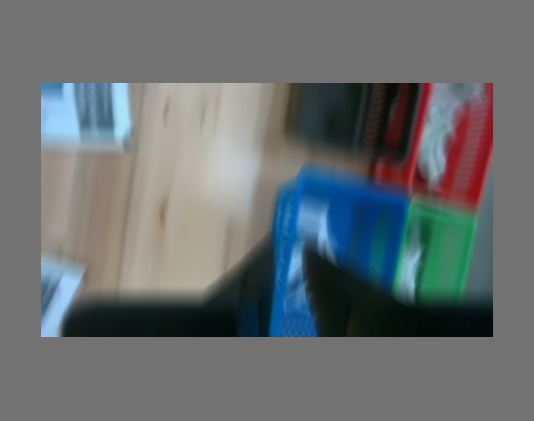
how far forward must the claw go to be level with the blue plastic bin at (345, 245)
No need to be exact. 0.12 m ahead.
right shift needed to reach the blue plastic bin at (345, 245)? yes
